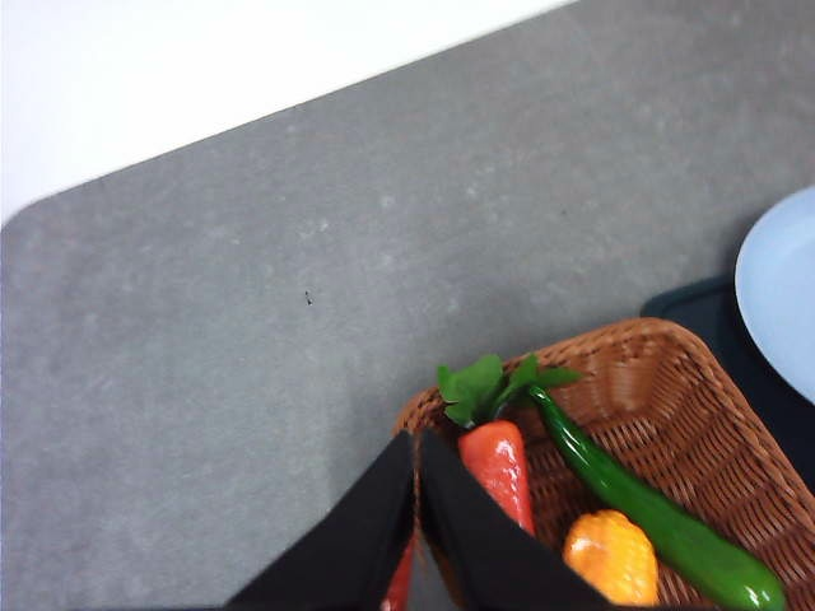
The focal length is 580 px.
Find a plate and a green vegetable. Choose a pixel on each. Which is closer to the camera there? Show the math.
Plate: at (777, 255), depth ≈ 42.9 cm
Green vegetable: at (479, 388), depth ≈ 35.7 cm
Depths: 35.7 < 42.9
Closer: green vegetable
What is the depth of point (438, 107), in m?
0.638
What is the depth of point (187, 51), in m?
0.612
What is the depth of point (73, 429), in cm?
49.6
